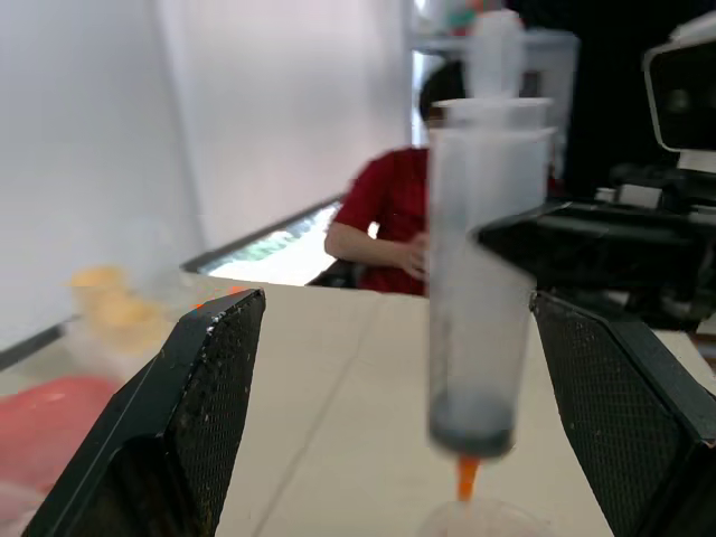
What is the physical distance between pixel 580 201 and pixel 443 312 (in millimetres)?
61

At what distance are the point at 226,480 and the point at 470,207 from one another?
4.41 inches

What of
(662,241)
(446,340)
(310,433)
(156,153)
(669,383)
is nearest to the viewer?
(669,383)

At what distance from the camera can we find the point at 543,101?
144 millimetres

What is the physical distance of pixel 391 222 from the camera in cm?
112.2

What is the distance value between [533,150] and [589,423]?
0.304 feet

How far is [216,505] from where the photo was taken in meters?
0.070

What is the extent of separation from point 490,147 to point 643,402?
0.097 m

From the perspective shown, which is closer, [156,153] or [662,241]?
[662,241]

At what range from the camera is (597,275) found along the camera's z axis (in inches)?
5.49

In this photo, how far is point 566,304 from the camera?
8.8 centimetres

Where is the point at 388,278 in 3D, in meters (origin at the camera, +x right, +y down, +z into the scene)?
(0.072, 0.019, 1.014)

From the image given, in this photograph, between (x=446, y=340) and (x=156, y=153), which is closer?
(x=446, y=340)

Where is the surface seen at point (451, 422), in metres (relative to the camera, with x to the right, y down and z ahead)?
(0.038, 0.062, 0.179)

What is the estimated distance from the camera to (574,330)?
0.274ft

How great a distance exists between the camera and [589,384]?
3.06 inches

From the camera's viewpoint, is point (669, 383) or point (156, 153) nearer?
point (669, 383)

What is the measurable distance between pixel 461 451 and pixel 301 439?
0.240m

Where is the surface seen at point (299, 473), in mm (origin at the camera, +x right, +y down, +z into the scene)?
(-47, 167, 360)

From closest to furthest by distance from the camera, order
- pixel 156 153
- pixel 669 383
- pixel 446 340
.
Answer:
pixel 669 383 → pixel 446 340 → pixel 156 153

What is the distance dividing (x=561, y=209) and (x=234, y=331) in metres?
0.108

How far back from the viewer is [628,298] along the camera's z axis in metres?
0.145

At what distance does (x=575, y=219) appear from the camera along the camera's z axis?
0.449 ft
